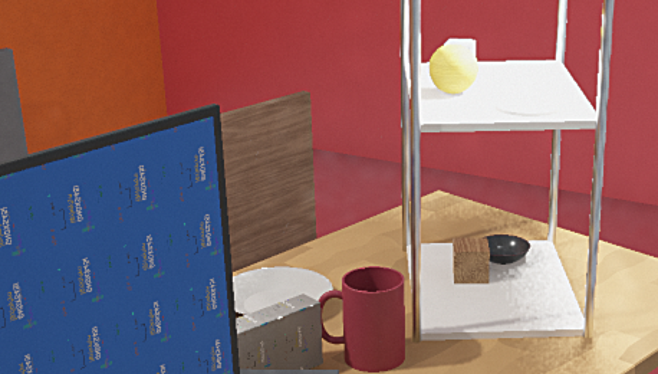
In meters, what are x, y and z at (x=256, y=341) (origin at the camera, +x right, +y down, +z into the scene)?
(-0.089, 0.189, 1.381)

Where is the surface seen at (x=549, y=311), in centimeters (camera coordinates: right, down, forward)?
(30.8, 17.3, 155.4)

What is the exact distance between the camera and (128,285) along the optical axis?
3.297ft

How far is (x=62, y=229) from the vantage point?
944mm

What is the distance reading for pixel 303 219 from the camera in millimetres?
2325

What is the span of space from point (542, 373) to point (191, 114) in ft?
2.093

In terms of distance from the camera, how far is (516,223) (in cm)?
188.8

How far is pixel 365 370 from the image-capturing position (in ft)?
4.716

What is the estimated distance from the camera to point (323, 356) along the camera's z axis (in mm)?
1482

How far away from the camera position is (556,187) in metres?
1.751

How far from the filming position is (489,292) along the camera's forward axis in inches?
63.69

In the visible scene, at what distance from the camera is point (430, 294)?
1.621m

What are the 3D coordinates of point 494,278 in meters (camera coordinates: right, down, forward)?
(0.247, 0.135, 1.663)
